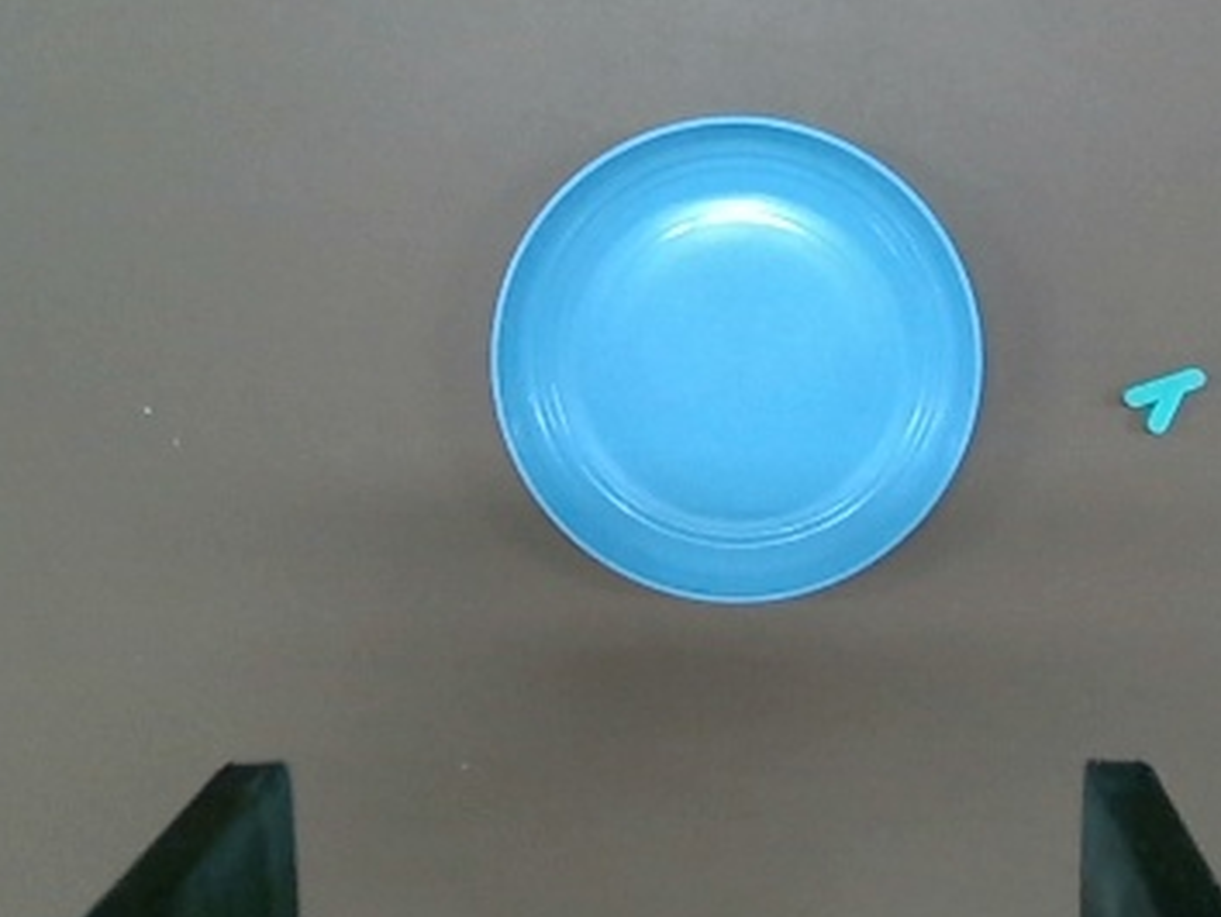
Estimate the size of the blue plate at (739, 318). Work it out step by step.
Physical size ≈ 19.7 cm
Edge pixels: (494, 360), (981, 360)
Apparent size = 981 - 494 = 487 px
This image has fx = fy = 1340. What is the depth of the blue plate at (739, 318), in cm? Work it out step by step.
Depth = focal length × physical size / apparent size = 1340 × 19.7 / 487 = 54.2 cm
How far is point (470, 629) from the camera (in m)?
0.57
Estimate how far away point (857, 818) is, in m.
0.58
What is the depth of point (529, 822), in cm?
57.4
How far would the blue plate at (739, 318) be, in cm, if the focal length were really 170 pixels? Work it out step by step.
Depth = focal length × physical size / apparent size = 170 × 19.7 / 487 = 6.9 cm
